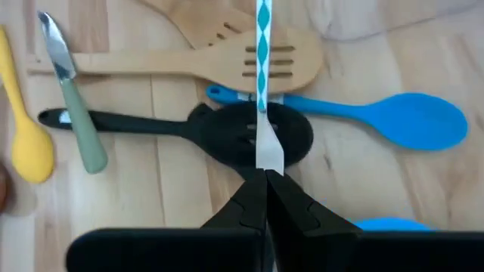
Would packing the yellow spoon at [30, 147] away shrink the tally of items left of the gripper in the camera's view?
Answer:
yes
From the middle of the image, which direction, left or right, should a sideways sweep go so that it meets the green-handled knife at [79, 125] on its way to the border?
Answer:
left
Would pushing the black slotted spoon at [249, 136] to the right, as seen from the camera, move it toward the green-handled knife at [79, 125]?
Answer:
no
If the gripper slid straight sideways into the yellow spoon at [30, 147], which side of the yellow spoon at [30, 147], as the camera sees it, would not take the hit, right or left?
Answer:
left
Suppose the gripper picks items starting from the bottom of the frame and working up. Which of the green-handled knife at [79, 125] or the wooden slotted turner at [228, 63] does it pick first?
Answer:
the green-handled knife
